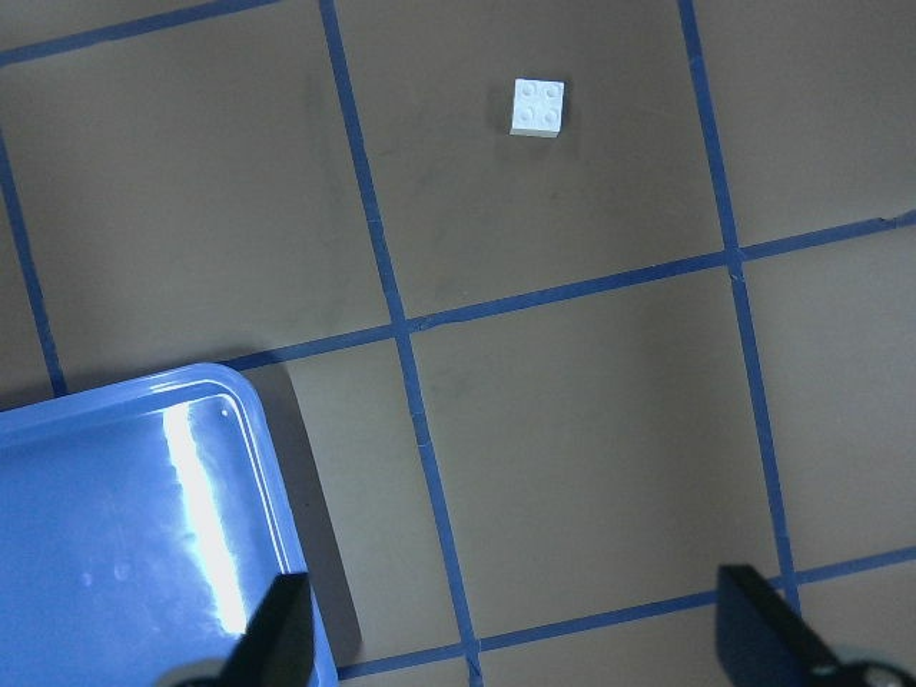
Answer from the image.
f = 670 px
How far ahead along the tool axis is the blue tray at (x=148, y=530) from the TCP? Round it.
Only counting the approach direction, the blue tray at (x=148, y=530) is forward of the fingertip plane by 12 in.
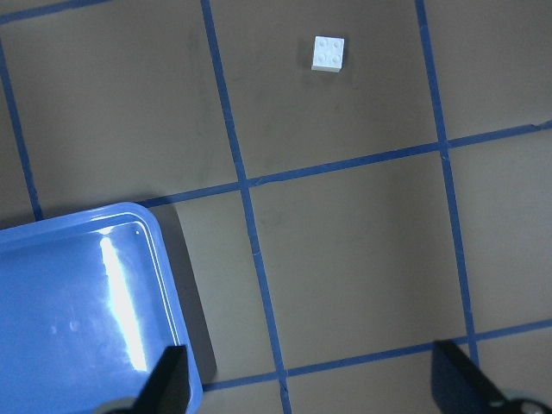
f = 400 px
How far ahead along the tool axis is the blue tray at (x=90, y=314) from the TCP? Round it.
Only counting the approach direction, the blue tray at (x=90, y=314) is forward of the fingertip plane by 12 in.
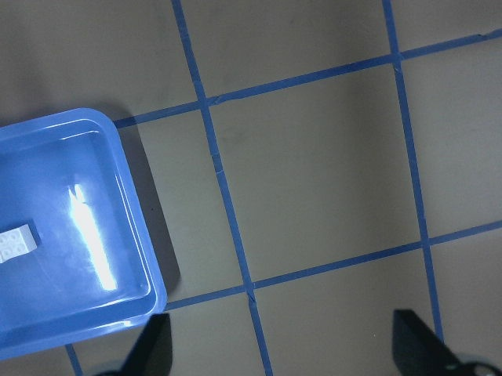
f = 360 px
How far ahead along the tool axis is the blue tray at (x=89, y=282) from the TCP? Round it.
Only counting the approach direction, the blue tray at (x=89, y=282) is forward of the fingertip plane by 11 in.
